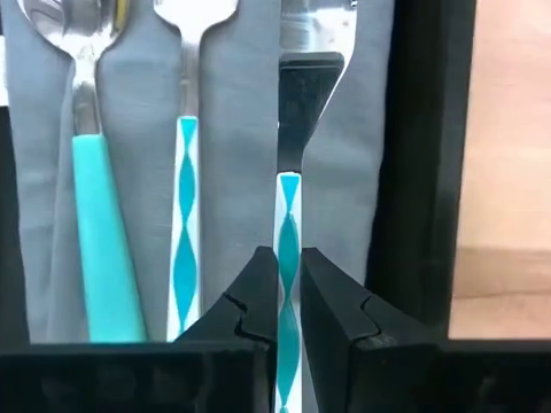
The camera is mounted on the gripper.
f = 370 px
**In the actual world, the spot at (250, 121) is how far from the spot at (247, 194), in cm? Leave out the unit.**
2.4

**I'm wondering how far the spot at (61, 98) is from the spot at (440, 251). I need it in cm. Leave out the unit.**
13.5

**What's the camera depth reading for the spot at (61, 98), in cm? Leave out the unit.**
12.4

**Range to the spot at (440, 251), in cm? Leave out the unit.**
11.9

